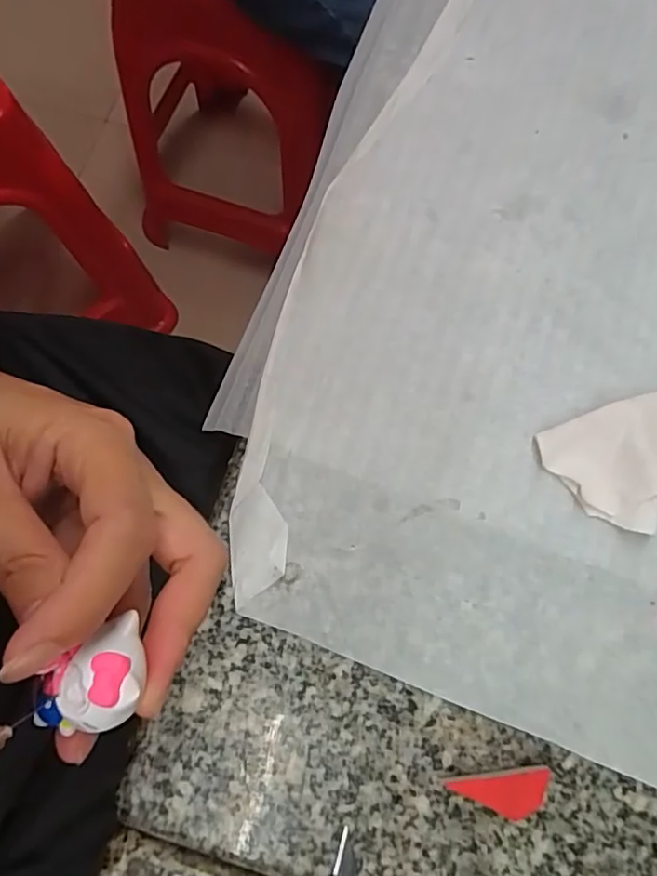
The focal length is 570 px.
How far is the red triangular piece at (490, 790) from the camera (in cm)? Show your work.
Edge pixels: (446, 789), (551, 774)
True size ≈ 3.9 cm
Apparent size = sqrt((551 - 446)^2 + (789 - 774)^2) = 106 px
Distance from the camera = focal length * true size / apparent size = 570 * 3.9 / 106 = 21.0 cm
